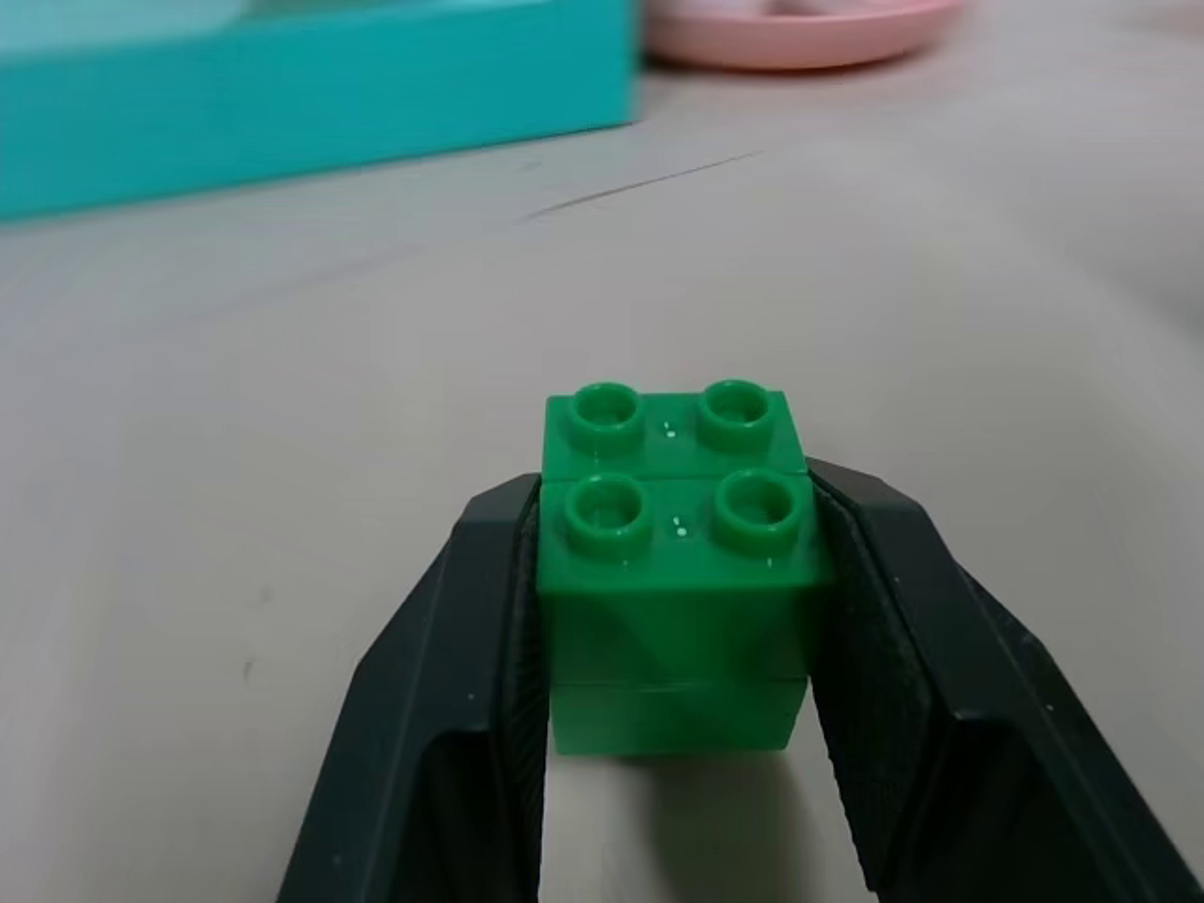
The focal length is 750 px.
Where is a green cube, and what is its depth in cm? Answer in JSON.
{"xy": [678, 548], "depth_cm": 7.9}
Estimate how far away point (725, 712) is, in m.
0.092
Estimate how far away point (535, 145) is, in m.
0.268
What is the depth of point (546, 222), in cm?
23.1
